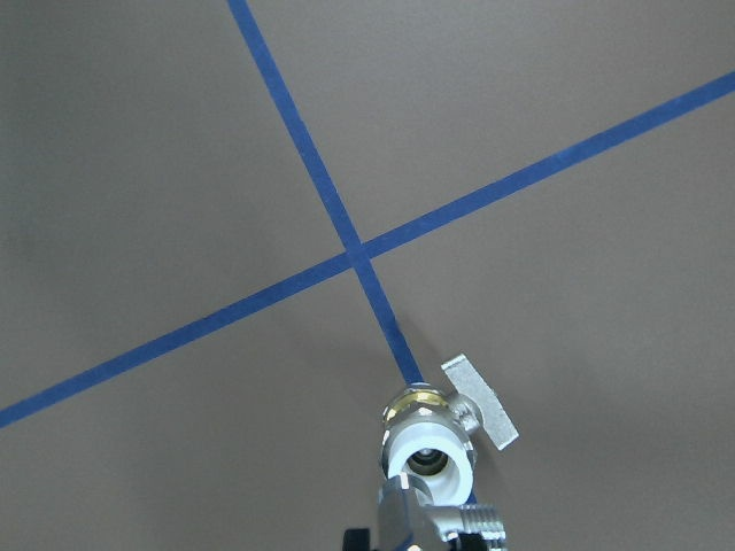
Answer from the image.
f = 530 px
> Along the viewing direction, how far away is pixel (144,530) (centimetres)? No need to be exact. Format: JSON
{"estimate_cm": 32}
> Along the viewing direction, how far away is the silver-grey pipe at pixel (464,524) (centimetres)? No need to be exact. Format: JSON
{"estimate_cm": 16}
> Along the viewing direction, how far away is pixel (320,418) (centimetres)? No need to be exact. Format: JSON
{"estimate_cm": 31}
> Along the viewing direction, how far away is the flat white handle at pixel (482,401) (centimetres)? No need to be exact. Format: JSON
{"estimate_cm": 25}
